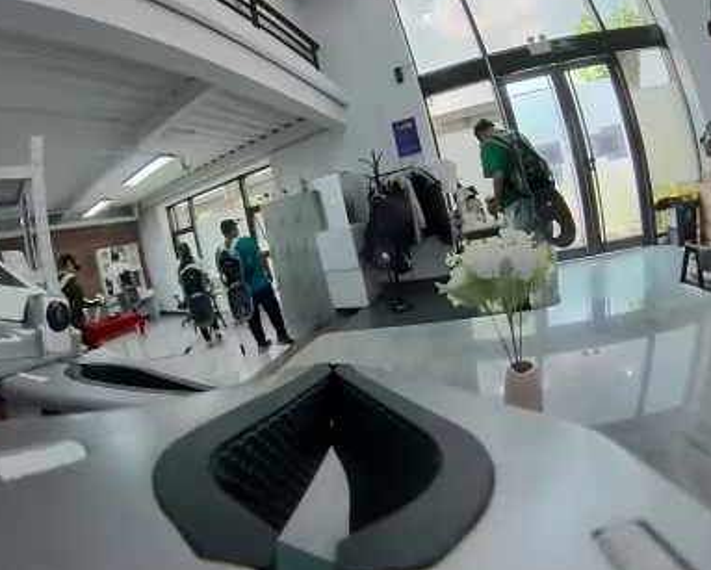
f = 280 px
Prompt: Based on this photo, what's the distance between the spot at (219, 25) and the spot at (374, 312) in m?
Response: Around 2.95 m

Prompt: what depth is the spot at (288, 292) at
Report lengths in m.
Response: Around 3.84 m

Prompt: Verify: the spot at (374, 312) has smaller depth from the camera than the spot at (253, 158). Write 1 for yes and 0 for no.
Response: 1

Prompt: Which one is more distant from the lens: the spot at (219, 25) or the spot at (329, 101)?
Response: The spot at (329, 101)

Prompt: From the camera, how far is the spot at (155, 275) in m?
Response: Around 4.98 m

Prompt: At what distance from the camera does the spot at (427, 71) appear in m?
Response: Around 2.91 m

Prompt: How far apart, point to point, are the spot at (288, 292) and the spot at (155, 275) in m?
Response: Around 3.34 m

